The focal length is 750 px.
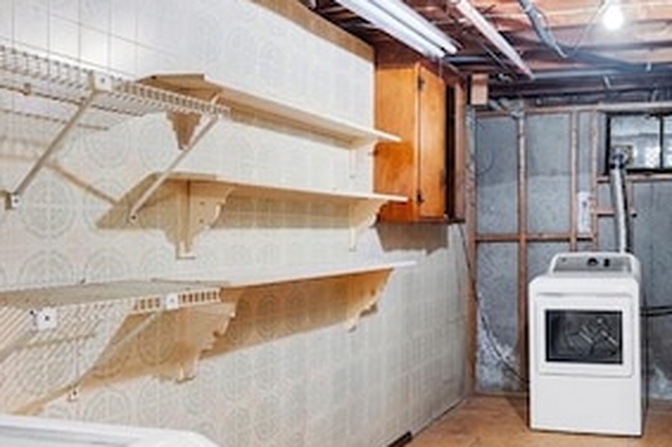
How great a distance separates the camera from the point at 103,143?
7.26ft

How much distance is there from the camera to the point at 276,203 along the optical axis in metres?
3.06

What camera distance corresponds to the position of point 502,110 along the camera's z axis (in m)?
5.49

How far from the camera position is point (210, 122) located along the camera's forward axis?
2.29m

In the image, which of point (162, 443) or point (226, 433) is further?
point (226, 433)

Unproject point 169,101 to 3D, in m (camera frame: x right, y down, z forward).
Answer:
(-0.40, -0.31, 1.97)

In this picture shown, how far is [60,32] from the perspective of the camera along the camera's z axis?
208 cm

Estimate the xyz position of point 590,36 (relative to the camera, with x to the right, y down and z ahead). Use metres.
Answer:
(1.49, -1.09, 4.16)

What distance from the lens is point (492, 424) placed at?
4.62 metres

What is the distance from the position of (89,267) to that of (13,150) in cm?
37

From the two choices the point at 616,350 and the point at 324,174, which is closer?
the point at 324,174

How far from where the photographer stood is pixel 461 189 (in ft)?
15.7

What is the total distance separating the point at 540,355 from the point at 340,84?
2088 millimetres

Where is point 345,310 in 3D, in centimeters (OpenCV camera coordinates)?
(6, 40, 357)

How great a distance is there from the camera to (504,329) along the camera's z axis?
5569mm

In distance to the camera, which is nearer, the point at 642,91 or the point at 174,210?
the point at 174,210

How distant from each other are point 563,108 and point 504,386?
83.8 inches

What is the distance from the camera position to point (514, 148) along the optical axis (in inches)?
217

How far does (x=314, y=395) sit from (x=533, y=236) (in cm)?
272

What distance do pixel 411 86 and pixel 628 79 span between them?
1901 millimetres

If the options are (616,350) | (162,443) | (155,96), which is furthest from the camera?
(616,350)

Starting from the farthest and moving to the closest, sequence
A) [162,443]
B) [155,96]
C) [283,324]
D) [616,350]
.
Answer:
1. [616,350]
2. [283,324]
3. [155,96]
4. [162,443]

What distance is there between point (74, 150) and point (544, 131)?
4.00 meters
